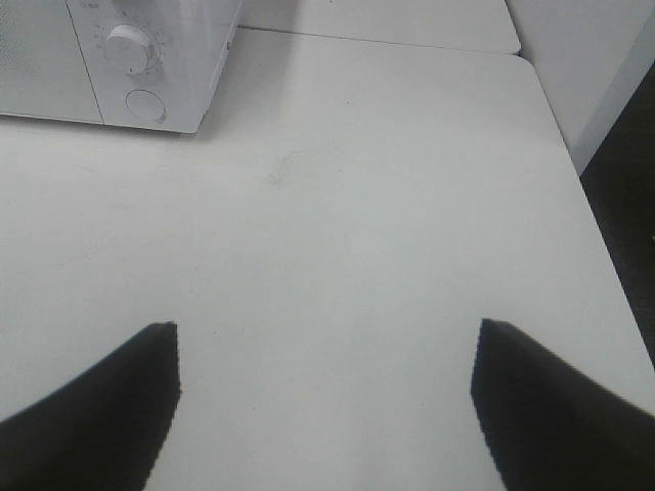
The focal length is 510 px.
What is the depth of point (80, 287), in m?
0.388
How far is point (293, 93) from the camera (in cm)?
58.3
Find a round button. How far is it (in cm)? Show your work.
Location: (144, 104)
Edges: (127, 105), (163, 105)
Apparent size = 163 - 127 = 36 px
Physical size: about 3.3 cm
Depth = focal length * physical size / apparent size = 510 * 3.3 / 36 = 46.8 cm
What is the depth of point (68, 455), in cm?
7.0
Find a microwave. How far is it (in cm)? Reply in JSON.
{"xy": [137, 63], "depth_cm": 42.7}
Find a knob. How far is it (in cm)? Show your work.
Location: (128, 45)
Edges: (118, 67), (142, 32)
Apparent size = sqrt((142 - 118)^2 + (67 - 32)^2) = 42 px
Physical size: about 3.6 cm
Depth = focal length * physical size / apparent size = 510 * 3.6 / 42 = 43.7 cm
